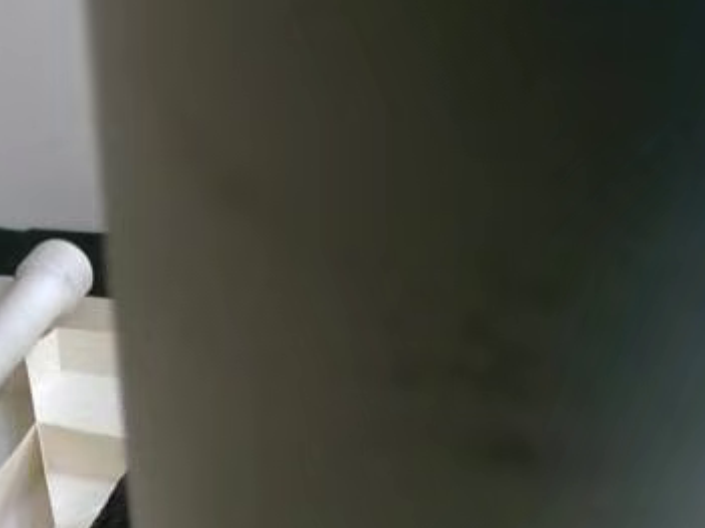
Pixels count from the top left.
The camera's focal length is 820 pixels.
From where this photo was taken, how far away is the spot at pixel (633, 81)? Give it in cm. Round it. Close to 5 centimetres.
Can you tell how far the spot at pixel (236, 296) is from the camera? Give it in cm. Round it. About 5 centimetres.
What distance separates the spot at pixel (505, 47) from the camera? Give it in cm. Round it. Looks like 5 centimetres.
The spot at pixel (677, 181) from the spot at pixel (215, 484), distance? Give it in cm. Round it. roughly 3 centimetres
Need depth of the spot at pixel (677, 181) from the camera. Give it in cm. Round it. Somewhere near 5 centimetres.
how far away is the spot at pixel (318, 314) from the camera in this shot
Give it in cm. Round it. 5 centimetres, roughly.
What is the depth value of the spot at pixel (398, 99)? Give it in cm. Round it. Close to 5 centimetres.
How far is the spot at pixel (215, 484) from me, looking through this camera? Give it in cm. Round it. The depth is 6 centimetres.
